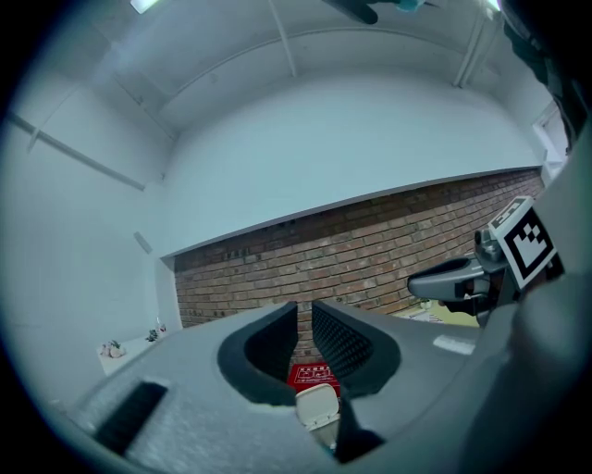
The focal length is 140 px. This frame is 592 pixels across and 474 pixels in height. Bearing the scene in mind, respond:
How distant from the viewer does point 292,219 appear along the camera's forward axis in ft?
2.892

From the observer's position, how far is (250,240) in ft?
3.019

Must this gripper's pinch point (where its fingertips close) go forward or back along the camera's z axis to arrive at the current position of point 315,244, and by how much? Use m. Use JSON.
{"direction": "forward", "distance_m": 0.711}

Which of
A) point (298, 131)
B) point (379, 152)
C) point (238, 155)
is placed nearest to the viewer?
point (379, 152)

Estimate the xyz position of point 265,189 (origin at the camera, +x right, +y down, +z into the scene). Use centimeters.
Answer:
(-19.9, -27.0, 79.9)

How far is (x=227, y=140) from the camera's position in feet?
3.241

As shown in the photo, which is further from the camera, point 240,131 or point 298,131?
point 240,131

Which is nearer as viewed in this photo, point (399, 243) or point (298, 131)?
point (399, 243)

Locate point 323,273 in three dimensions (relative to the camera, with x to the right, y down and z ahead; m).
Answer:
(0.137, 0.224, 0.778)

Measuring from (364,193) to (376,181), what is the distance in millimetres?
96

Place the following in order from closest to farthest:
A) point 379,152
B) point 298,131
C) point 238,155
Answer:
1. point 379,152
2. point 298,131
3. point 238,155

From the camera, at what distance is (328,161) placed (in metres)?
0.745

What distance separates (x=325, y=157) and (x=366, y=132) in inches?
13.58

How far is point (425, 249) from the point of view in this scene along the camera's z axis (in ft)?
2.184

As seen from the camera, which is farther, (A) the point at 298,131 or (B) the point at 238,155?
(B) the point at 238,155

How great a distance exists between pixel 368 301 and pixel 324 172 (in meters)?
0.763

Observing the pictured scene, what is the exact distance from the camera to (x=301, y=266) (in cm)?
81.4

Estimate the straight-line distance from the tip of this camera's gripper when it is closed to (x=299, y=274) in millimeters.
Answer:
721

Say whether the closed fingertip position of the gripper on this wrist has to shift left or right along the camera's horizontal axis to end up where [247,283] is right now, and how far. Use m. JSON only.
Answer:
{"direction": "left", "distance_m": 0.351}

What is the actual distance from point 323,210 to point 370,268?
16.54 inches

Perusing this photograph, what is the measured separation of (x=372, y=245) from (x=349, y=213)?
0.235m

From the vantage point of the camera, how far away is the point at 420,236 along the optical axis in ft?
2.256

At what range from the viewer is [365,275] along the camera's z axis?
2.377 feet

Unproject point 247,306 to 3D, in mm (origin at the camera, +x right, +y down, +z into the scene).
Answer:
(-343, 479, 831)

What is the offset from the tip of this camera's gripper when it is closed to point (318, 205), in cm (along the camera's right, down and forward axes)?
(9.2, -20.2, 60.1)

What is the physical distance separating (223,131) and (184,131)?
921mm

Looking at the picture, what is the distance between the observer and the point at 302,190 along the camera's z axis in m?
0.747
